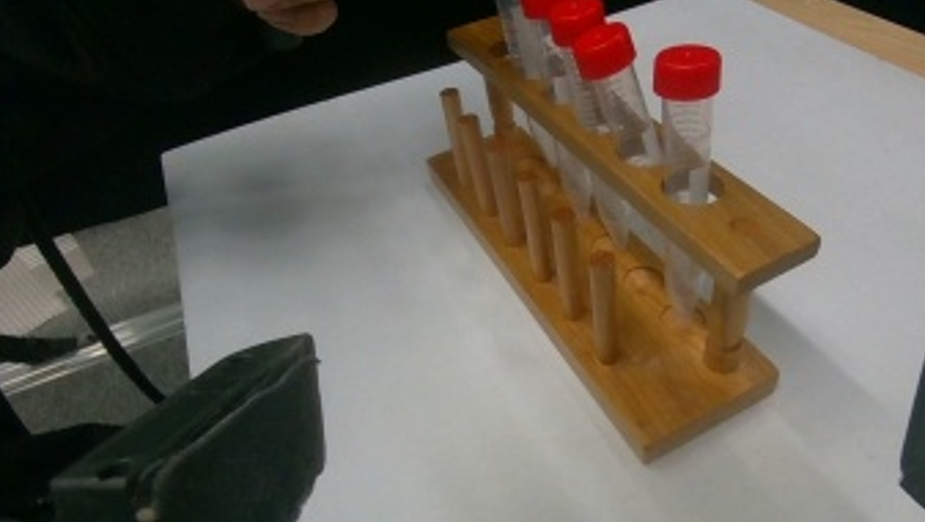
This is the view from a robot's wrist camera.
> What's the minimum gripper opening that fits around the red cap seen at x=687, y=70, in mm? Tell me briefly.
Edge to edge, the red cap seen at x=687, y=70 spans 20 mm.
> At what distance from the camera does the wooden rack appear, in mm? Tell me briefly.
In camera coordinates, the wooden rack has a depth of 248 mm.
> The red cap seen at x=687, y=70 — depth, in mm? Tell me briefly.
The red cap seen at x=687, y=70 lies at roughly 182 mm from the camera.
